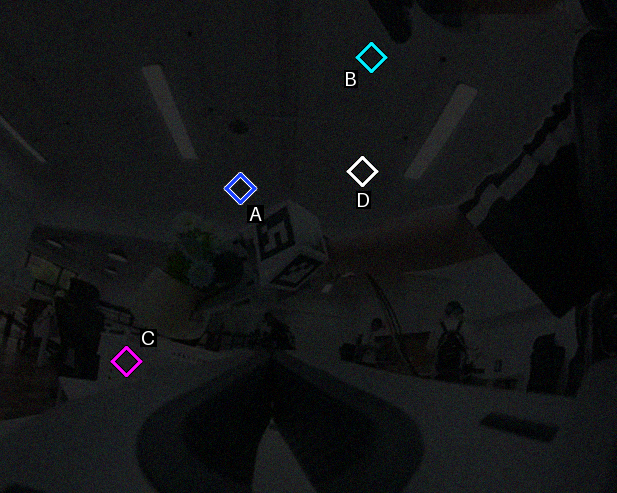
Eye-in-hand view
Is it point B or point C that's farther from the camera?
Point B.

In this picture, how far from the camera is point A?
Approx. 12.1 ft.

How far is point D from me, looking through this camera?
Approx. 11.0 ft.

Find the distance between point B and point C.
Approx. 9.0 ft.

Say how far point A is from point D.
Approx. 6.4 ft.

